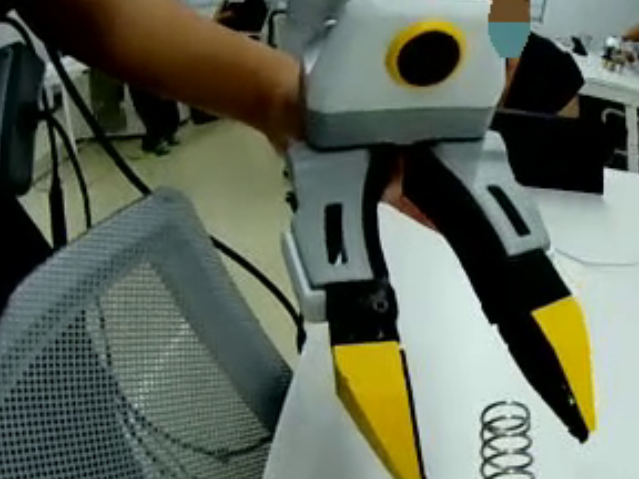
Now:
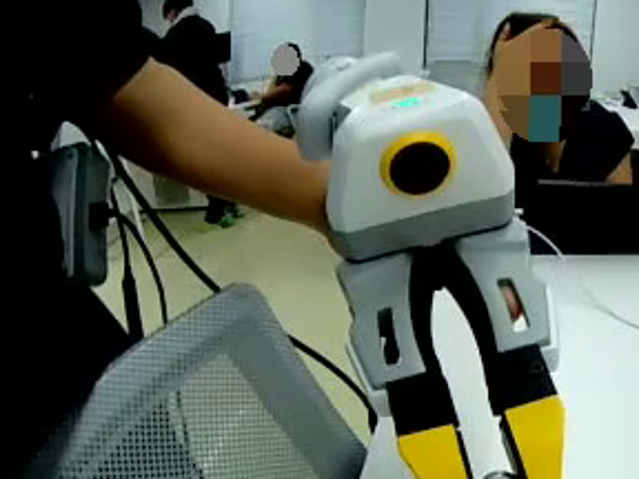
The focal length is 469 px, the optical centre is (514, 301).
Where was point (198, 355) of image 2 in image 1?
[120, 263]
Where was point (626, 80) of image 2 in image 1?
[578, 28]
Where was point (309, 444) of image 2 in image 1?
[234, 365]
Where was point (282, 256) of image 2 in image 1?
[217, 181]
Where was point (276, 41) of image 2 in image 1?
out of view
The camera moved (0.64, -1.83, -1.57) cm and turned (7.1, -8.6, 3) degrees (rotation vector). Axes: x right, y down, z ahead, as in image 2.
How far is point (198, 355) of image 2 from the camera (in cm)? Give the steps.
In image 1: (120, 263)
Lens distortion: too large to triangulate
Estimated depth: about 23.9 cm
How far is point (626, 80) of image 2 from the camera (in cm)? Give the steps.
In image 1: (578, 28)
Lens distortion: too large to triangulate
Estimated depth: about 428.9 cm
